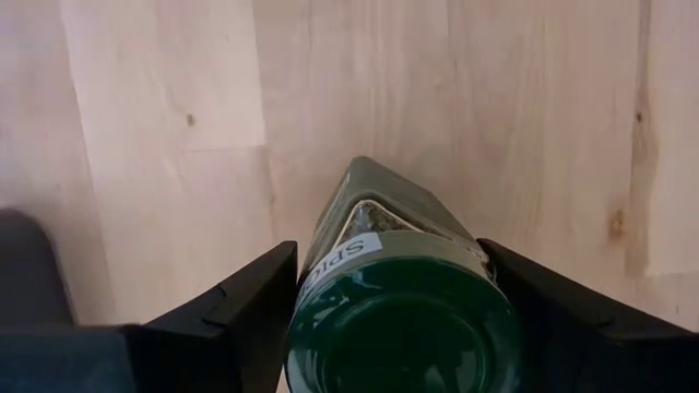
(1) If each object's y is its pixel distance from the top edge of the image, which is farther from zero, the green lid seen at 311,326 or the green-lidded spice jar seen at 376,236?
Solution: The green lid
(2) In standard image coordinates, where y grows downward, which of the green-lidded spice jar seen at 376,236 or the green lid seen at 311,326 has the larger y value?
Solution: The green lid
